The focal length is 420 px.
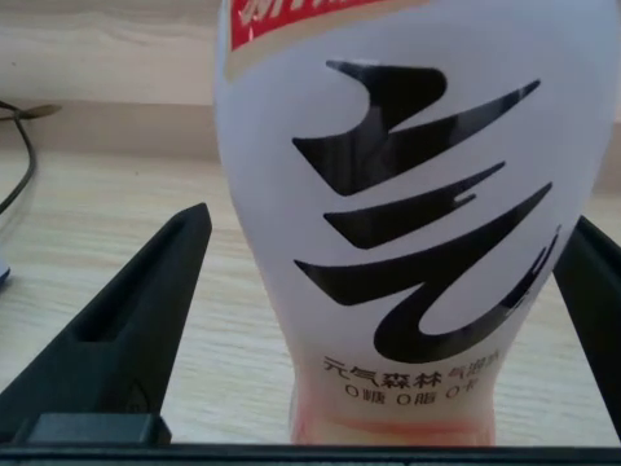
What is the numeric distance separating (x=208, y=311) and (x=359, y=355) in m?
0.175

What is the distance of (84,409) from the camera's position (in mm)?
67

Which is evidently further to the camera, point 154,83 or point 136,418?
point 154,83

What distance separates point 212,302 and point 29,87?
0.496m

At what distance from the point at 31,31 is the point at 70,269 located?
0.385 m

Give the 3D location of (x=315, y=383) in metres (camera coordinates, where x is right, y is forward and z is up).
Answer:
(0.001, 0.093, -0.033)

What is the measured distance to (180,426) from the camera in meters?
0.189

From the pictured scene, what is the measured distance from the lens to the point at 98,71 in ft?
1.708

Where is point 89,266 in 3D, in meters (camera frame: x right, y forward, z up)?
(-0.141, 0.284, -0.021)

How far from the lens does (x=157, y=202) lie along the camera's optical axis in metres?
0.337

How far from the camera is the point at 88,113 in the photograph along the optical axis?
513 mm

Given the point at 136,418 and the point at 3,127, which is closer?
the point at 136,418

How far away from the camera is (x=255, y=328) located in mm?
227

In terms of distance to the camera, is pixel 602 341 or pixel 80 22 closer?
pixel 602 341

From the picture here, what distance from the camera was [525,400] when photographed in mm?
177

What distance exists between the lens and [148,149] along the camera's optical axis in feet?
1.360

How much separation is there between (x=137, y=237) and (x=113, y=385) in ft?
0.809

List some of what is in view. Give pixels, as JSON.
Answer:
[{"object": "pink drink bottle", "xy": [412, 194]}]
